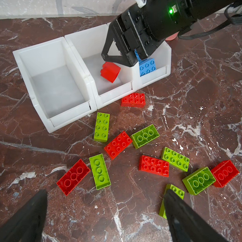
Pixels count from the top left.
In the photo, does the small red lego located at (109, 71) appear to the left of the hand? No.
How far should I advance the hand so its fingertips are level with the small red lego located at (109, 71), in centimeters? ~31.3cm.
